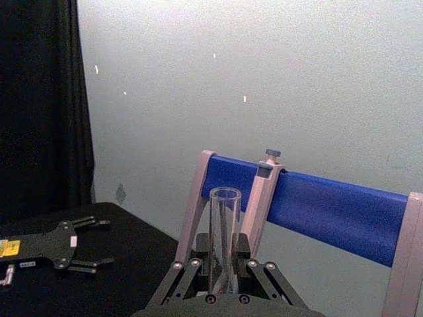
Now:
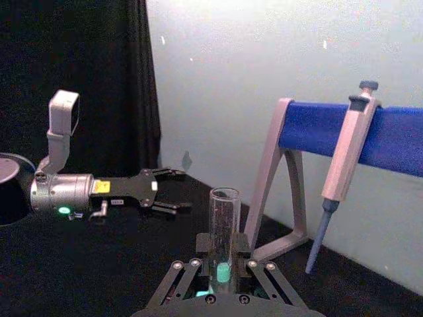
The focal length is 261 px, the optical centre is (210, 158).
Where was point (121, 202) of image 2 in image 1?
[33, 264]
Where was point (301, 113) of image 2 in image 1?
[221, 166]
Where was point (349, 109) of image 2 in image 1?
[257, 173]
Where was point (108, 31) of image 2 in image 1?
[33, 55]
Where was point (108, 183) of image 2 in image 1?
[17, 242]
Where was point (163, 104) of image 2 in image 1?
[96, 134]
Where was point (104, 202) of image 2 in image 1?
[11, 267]
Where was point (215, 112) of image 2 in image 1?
[149, 148]
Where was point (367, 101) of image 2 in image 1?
[271, 168]
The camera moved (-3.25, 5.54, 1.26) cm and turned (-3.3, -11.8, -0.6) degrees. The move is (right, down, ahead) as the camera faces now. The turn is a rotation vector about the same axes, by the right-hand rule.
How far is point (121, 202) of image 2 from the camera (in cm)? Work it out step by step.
Match in image 1: (33, 264)
Lens distortion: small
Corrected for the turn = (33, 264) rotated by (3.3, 11.8, 0.6) degrees = (104, 236)
Parallax in y = 236 - 202 = 34 px
Pixels from centre = 236 - 158 = 78 px
Depth = (focal length × move down - pixels from centre × move ahead) / parallax = (261 × 5.54 - 78 × 1.26) / 34 = (1445.94 - 98.28) / 34 = 1347.66 / 34 = 39.6 cm
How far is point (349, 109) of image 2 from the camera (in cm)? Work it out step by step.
Match in image 1: (257, 173)
Lens distortion: small
Corrected for the turn = (257, 173) rotated by (3.3, 11.8, 0.6) degrees = (315, 159)
Parallax in y = 159 - 109 = 50 px
Pixels from centre = 159 - 158 = 1 px
Depth = (focal length × move down - pixels from centre × move ahead) / parallax = (261 × 5.54 - 1 × 1.26) / 50 = (1445.94 - 1.26) / 50 = 1444.68 / 50 = 28.9 cm
